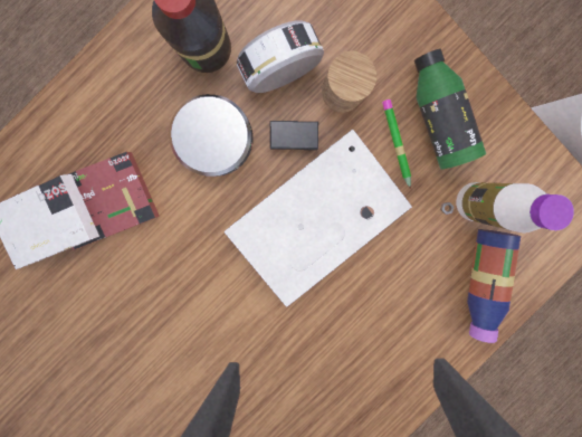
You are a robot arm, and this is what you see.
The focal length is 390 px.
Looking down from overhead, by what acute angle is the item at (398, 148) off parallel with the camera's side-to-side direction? about 73 deg
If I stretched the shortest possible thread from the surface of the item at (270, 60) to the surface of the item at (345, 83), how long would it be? about 1.2 centimetres
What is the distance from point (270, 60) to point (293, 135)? about 8.9 centimetres
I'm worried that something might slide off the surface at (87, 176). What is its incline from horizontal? about 0 deg
